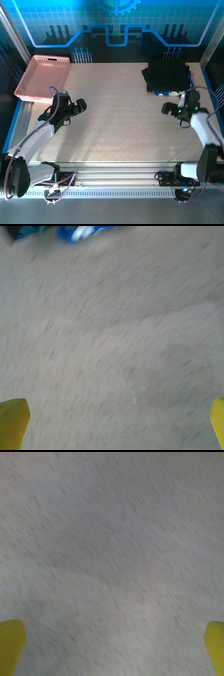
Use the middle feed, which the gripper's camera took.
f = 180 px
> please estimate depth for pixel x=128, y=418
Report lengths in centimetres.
Approx. 18.5 cm
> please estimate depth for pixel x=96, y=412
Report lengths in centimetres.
Approx. 19.6 cm
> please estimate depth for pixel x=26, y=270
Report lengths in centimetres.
Approx. 24.2 cm
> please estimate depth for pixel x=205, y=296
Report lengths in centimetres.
Approx. 17.0 cm
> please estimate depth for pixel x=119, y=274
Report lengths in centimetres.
Approx. 19.9 cm
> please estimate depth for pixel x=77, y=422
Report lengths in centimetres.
Approx. 20.2 cm
